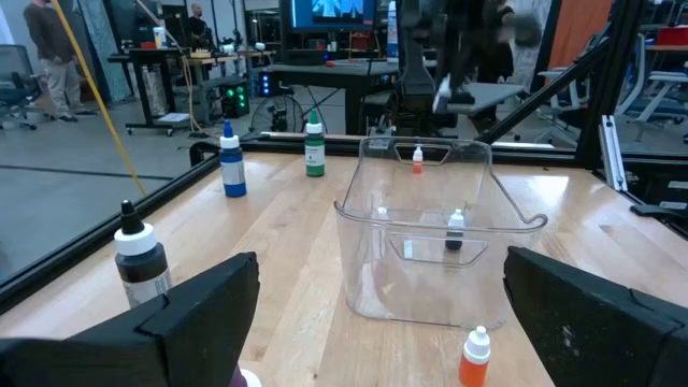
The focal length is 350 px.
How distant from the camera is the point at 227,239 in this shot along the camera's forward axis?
0.434 metres

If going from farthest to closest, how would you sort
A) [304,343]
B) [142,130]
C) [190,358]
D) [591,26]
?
[142,130]
[591,26]
[304,343]
[190,358]

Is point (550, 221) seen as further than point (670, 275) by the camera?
Yes

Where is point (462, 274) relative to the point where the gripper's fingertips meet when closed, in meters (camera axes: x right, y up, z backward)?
(0.077, -0.040, -0.153)

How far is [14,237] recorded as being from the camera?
193.6 cm

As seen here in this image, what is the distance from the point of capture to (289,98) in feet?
11.093

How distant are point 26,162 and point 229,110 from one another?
1915 millimetres

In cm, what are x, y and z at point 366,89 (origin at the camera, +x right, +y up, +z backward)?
(5.7, 32.1, -104.3)

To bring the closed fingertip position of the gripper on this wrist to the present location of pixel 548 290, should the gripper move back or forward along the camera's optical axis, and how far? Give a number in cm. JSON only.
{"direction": "back", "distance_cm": 2.5}

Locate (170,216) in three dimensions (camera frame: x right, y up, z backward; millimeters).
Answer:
(-249, -28, -488)

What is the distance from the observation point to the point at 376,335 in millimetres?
291

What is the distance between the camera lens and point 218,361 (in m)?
0.080

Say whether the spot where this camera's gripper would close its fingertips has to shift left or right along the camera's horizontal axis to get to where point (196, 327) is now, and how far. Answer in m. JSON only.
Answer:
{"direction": "left", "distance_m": 0.041}

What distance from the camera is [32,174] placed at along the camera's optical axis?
9.112 ft

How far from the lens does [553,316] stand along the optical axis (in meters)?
0.083

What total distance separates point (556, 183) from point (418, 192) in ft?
0.937

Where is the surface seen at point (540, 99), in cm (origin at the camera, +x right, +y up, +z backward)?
(35.9, 18.1, -64.3)

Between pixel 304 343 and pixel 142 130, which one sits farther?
pixel 142 130

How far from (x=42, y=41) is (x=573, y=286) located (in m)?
4.911

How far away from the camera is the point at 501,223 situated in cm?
35.5

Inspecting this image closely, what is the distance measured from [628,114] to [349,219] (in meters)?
3.759

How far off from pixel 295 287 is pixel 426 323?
132 mm

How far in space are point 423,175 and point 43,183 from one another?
3.264 meters

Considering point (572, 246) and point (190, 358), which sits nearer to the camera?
point (190, 358)

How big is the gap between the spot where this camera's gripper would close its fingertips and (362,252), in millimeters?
166

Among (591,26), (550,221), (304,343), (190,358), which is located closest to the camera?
(190,358)

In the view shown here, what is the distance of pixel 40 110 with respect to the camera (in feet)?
12.861
